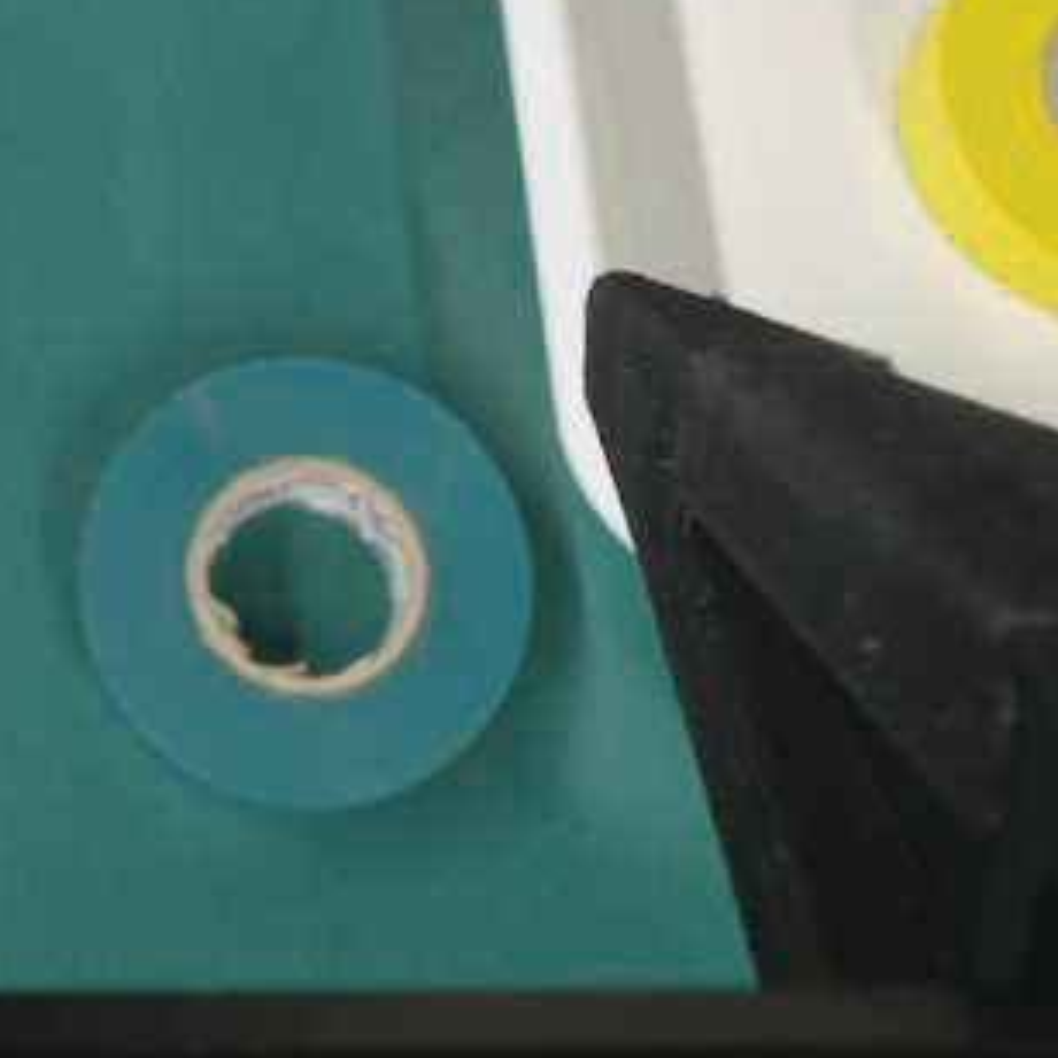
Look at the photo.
How far off is the teal tape near x=280, y=749 from whoever took this picture? Give it in centimeters. Write numbers in words.
=> thirty-four centimetres
Width of the teal tape near x=280, y=749 please. Give it in centimeters. Write numbers in words.
=> seven centimetres
